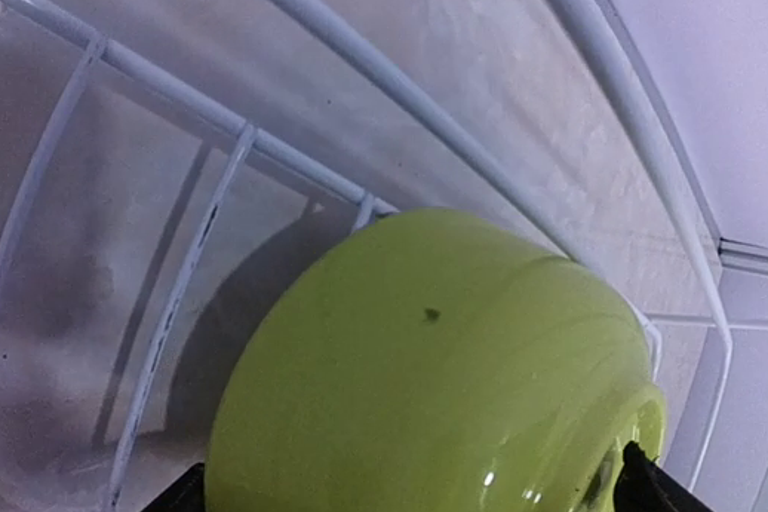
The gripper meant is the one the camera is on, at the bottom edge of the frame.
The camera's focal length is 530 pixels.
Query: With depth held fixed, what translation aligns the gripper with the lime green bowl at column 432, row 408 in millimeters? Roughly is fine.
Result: 1 mm to the right, 37 mm up
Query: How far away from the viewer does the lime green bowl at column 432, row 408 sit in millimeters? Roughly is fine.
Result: Around 67 mm
